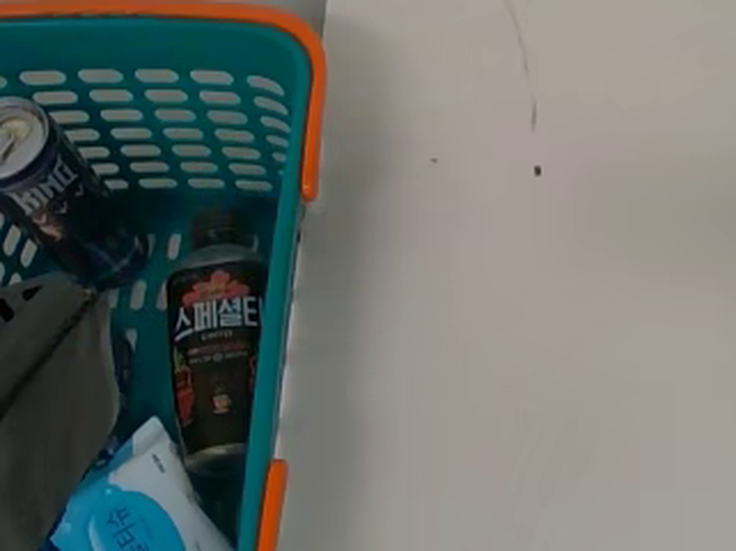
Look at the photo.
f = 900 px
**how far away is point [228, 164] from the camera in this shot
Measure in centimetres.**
61 cm

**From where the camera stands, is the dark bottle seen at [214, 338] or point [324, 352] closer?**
point [324, 352]

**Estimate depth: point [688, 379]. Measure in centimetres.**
43 cm

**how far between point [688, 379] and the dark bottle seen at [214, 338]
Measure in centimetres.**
27 cm

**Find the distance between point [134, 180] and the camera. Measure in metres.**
0.64 m

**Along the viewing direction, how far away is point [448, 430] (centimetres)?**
44 cm

